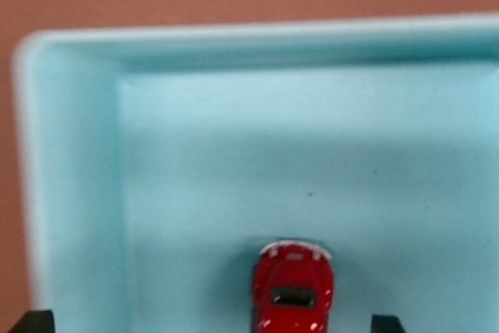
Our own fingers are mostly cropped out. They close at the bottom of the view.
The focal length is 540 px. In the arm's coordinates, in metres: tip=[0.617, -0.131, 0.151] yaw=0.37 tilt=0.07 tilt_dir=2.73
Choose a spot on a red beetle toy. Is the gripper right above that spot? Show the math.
Red beetle toy: at (294, 272)
Where the gripper would land: (245, 216)
Error right in the image ≈ 0.028 m
Error up in the image ≈ -0.025 m
Image right, in the arm's axes = (cos(yaw), sin(yaw)) = (cos(0.37), sin(0.37)) = (0.932, 0.362)
Image up, in the arm's axes = (-sin(yaw), cos(yaw)) = (-0.362, 0.932)
Move = error right × image right + error up × image up = 0.028 × (0.932, 0.362) + (-0.025) × (-0.362, 0.932) = (0.035, -0.013) m
New position = tip + move = (0.617, -0.131) + (0.035, -0.013) = (0.652, -0.144) m
Distance to move = √(0.035² + (-0.013)²) = 0.037 m
Lined up (within 0.02 m)? 0.037 ≥ 0.02, so no
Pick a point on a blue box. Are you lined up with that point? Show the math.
Blue box: at (453, 151)
Where the gripper would land: (245, 216)
Error right in the image ≈ 0.121 m
Error up in the image ≈ 0.038 m
Image right, in the arm's axes = (cos(yaw), sin(yaw)) = (cos(0.37), sin(0.37)) = (0.932, 0.362)
Image up, in the arm's axes = (-sin(yaw), cos(yaw)) = (-0.362, 0.932)
Move = error right × image right + error up × image up = 0.121 × (0.932, 0.362) + 0.038 × (-0.362, 0.932) = (0.099, 0.079) m
New position = tip + move = (0.617, -0.131) + (0.099, 0.079) = (0.716, -0.052) m
Distance to move = √(0.099² + 0.079²) = 0.127 m
Lined up (within 0.02 m)? 0.127 ≥ 0.02, so no
